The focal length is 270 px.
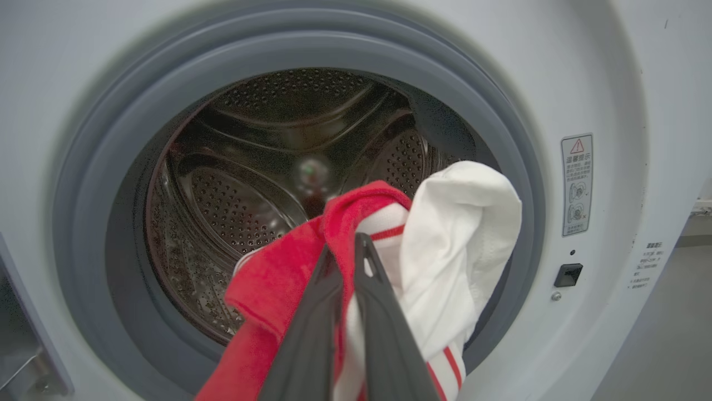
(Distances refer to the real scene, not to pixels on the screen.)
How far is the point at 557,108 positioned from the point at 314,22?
0.148m

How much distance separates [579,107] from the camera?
0.162 metres

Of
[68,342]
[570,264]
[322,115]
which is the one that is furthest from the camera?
[322,115]

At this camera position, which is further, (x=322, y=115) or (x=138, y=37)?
(x=322, y=115)

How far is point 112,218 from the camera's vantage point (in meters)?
0.137

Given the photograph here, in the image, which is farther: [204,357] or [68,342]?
[204,357]

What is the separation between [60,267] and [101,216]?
0.127 feet

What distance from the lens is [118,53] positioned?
4.38 inches

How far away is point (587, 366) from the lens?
0.237 metres

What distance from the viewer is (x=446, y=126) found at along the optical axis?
0.636 feet

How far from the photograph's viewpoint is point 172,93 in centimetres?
11.9

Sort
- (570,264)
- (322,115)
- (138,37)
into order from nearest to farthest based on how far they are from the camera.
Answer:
(138,37) < (570,264) < (322,115)

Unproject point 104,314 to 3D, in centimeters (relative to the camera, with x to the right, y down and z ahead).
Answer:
(-14.4, 7.0, 15.1)

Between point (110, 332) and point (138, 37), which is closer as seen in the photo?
point (138, 37)

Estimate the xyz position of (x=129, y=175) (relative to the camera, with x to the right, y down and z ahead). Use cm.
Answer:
(-11.4, -0.9, 13.5)

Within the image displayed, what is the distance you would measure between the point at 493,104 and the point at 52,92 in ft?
0.697

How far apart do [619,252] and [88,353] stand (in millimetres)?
373

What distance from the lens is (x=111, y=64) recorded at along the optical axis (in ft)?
0.368

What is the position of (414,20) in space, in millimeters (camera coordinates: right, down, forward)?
(29, -83, 129)

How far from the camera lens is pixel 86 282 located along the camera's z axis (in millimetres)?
142

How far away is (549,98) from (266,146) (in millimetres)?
366

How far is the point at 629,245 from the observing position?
0.193 meters

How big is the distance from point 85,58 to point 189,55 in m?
0.042
